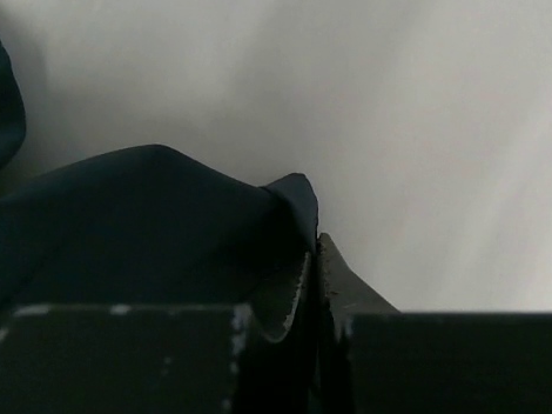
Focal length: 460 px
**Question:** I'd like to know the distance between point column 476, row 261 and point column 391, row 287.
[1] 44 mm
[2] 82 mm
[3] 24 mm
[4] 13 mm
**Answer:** [1]

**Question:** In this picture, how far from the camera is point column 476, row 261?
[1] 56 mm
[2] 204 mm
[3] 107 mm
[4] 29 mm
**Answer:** [2]

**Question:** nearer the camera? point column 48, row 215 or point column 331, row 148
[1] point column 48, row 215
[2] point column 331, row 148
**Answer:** [1]

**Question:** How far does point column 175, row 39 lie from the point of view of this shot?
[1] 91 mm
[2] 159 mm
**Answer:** [2]

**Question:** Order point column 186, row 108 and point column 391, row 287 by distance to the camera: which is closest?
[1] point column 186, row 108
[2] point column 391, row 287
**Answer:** [1]

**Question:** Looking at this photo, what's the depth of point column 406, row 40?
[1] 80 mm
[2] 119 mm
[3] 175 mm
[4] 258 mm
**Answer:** [3]

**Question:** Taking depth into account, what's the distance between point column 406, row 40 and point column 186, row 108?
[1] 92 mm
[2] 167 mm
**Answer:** [1]

